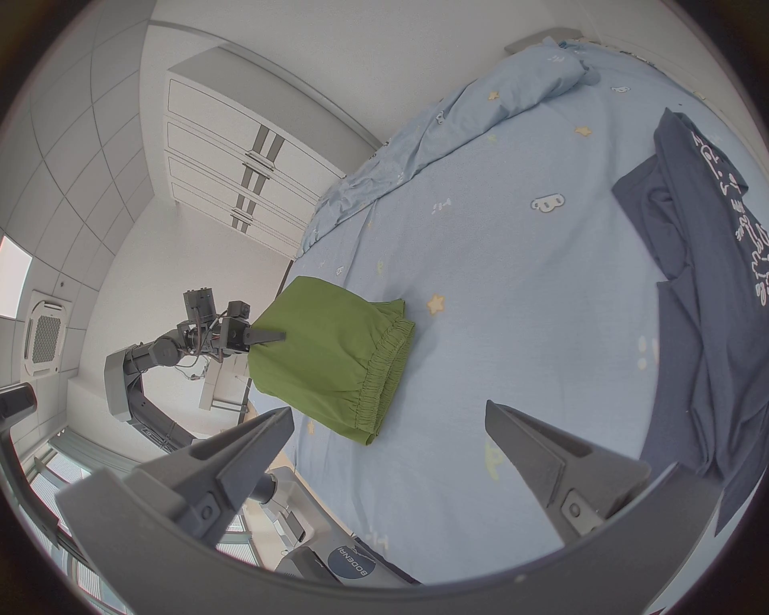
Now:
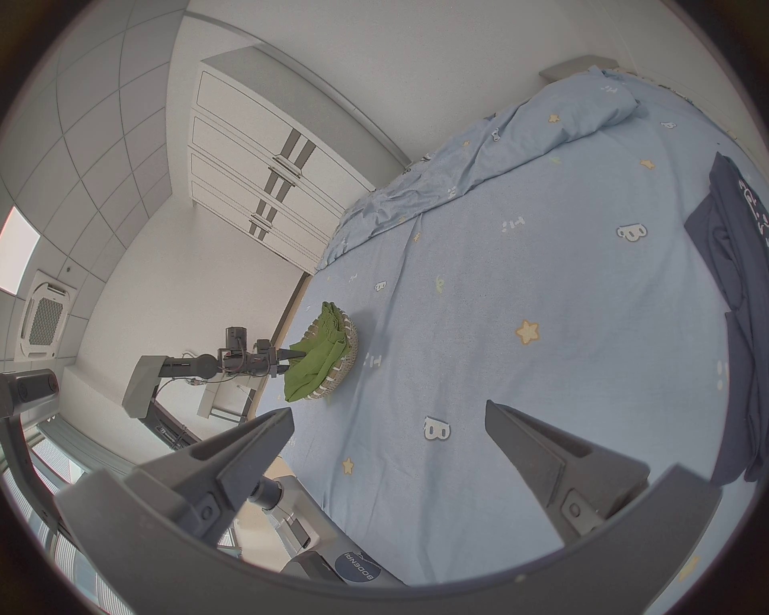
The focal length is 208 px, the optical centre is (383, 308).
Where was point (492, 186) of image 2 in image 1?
[434, 169]
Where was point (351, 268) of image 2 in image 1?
[321, 255]
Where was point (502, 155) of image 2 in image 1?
[444, 137]
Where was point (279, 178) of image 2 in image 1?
[254, 172]
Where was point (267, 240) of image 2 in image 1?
[250, 232]
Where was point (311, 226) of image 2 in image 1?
[290, 215]
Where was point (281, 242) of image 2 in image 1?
[263, 232]
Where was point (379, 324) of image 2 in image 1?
hidden
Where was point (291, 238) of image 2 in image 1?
[273, 228]
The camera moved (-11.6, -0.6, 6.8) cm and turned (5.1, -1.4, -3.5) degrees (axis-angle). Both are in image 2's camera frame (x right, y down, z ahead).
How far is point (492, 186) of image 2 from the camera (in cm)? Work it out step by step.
Same point in image 1: (434, 169)
Lens distortion: too large to triangulate
Depth ≈ 47.0 cm
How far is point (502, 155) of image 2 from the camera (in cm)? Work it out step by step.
Same point in image 1: (444, 137)
Lens distortion: too large to triangulate
Depth ≈ 44.2 cm
